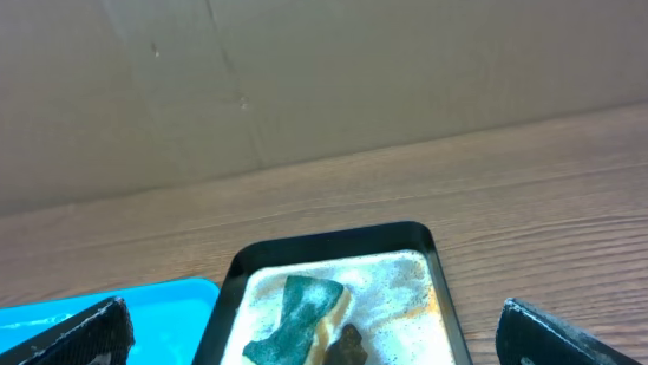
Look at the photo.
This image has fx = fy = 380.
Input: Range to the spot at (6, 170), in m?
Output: roughly 0.695 m
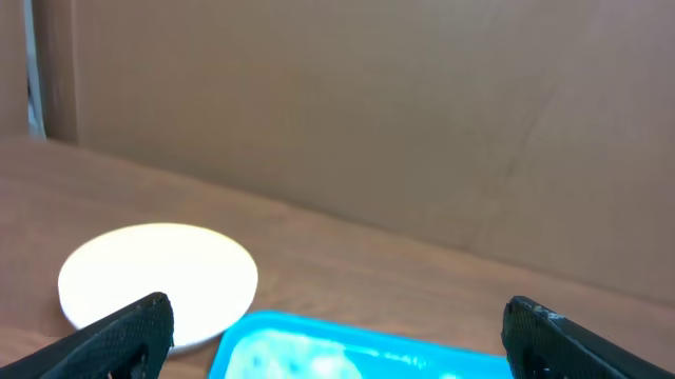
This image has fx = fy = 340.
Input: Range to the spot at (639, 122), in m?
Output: roughly 0.571 m
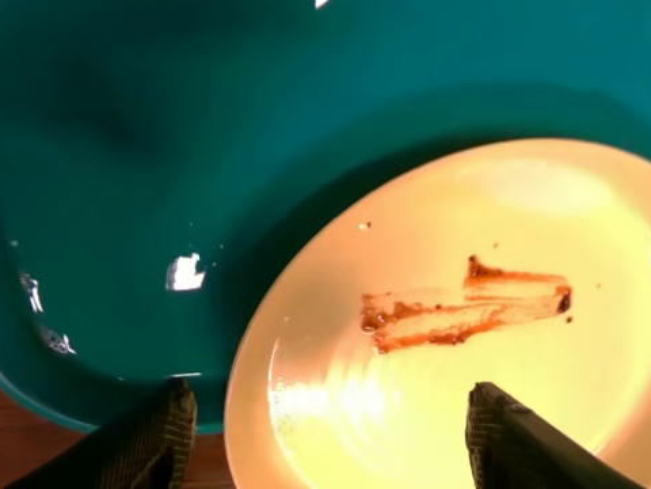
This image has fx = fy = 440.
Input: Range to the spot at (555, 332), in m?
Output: roughly 0.166 m
